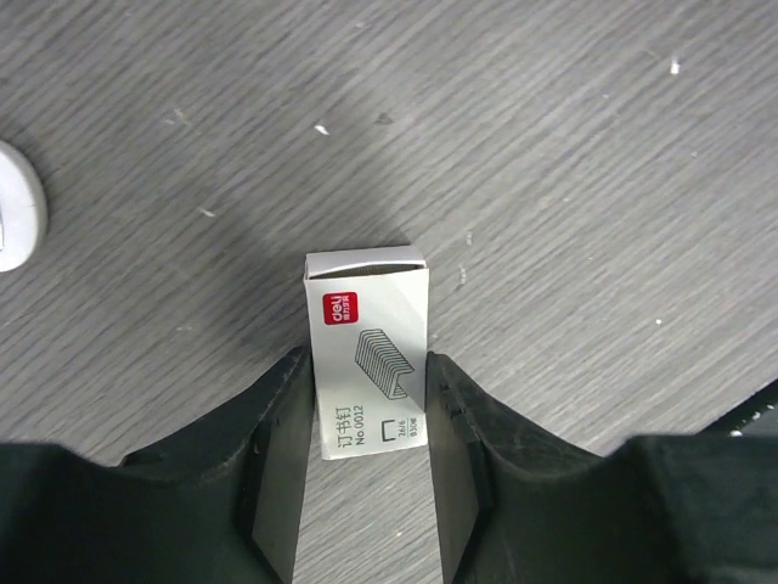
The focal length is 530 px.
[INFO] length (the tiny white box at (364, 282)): 56 mm
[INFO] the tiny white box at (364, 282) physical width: 29 mm
